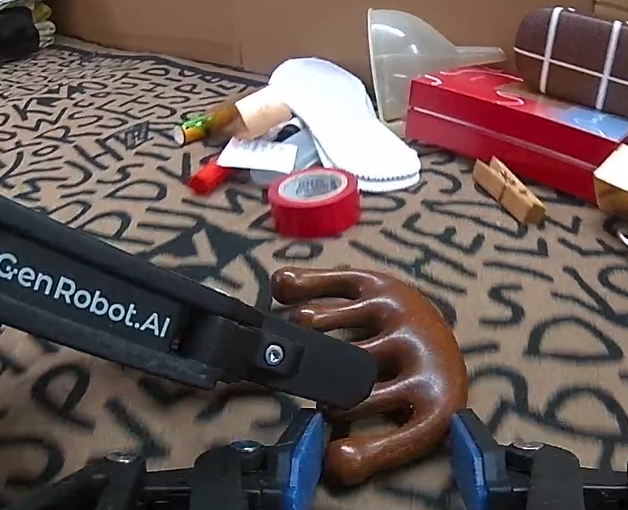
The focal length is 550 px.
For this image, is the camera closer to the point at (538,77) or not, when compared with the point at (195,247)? Nope.
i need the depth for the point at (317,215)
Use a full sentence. Measured from the camera, the point at (317,215) is 0.279 m away.
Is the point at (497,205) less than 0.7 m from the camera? Yep.
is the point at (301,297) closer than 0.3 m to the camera Yep.
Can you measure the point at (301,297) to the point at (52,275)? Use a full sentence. The 3D distance between the point at (301,297) and the point at (52,275) comes to 0.131 m.
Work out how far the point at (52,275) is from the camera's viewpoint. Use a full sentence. The estimated depth of the point at (52,275) from the camera is 0.087 m.
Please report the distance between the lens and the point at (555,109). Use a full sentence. The distance between the lens and the point at (555,109) is 0.317 m.
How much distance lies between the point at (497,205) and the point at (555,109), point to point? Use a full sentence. The estimated distance from the point at (555,109) to the point at (497,205) is 0.079 m.
